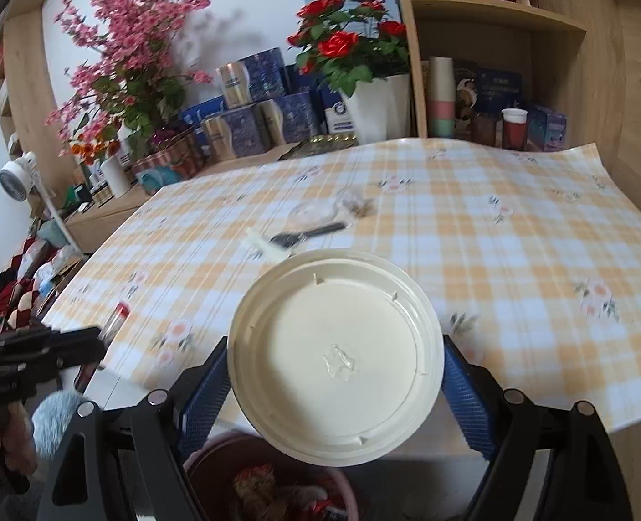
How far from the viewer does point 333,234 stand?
0.363m

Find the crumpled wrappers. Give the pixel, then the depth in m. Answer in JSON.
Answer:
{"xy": [281, 499], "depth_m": 0.306}

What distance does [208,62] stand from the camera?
2.782 ft

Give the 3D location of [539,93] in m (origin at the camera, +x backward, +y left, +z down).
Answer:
(-0.542, -0.657, -0.521)

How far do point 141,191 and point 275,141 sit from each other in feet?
2.008

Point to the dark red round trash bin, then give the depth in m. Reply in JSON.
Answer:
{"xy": [199, 463], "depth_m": 0.301}

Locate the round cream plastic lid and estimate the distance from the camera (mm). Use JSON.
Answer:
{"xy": [336, 367], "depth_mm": 110}

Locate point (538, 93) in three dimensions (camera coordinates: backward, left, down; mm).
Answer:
(-551, -659, -526)

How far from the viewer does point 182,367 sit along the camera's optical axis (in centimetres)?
24.7

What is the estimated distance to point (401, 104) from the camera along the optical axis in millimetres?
548

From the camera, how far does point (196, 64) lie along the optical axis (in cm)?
86.2

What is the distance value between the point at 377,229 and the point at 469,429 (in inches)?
11.84

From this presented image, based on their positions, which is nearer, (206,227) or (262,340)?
(262,340)

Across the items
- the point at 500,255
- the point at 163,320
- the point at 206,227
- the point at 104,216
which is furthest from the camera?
the point at 104,216

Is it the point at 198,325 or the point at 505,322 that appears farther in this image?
the point at 198,325

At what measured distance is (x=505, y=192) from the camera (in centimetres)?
36.1

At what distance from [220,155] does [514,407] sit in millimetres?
1021

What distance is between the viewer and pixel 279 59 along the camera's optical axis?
690 mm

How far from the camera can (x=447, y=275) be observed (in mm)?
268

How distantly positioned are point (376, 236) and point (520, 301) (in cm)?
18.8
